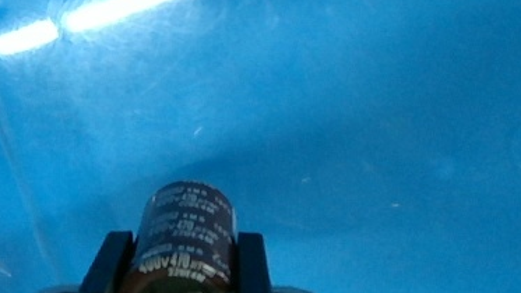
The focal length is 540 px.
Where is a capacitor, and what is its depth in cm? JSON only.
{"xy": [180, 253], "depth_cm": 12.1}
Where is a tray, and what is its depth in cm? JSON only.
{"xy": [395, 16], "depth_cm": 16.9}
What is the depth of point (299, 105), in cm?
17.7
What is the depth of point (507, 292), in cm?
18.3
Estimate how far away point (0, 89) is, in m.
0.187
